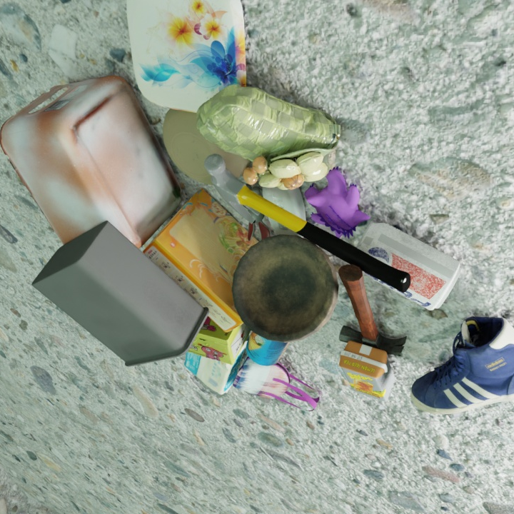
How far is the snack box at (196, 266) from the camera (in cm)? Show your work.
Opposite edges: (154, 237), (241, 324)
Physical size ~ 20.5 cm
Size in pixels = sqrt((241 - 154)**2 + (324 - 237)**2) = 123 px
Focal length ~ 660 px
Distance = focal length * physical size / size in pixels = 660 * 20.5 / 123 = 110.0 cm
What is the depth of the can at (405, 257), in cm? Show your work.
Opposite edges: (359, 239), (452, 289)
Physical size ~ 14.7 cm
Size in pixels = sqrt((452 - 359)**2 + (289 - 239)**2) = 106 px
Distance = focal length * physical size / size in pixels = 660 * 14.7 / 106 = 91.5 cm
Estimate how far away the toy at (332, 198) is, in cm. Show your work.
Opposite edges: (307, 188), (352, 235)
Physical size ~ 9.2 cm
Size in pixels = sqrt((352 - 307)**2 + (235 - 188)**2) = 65 px
Distance = focal length * physical size / size in pixels = 660 * 9.2 / 65 = 93.4 cm
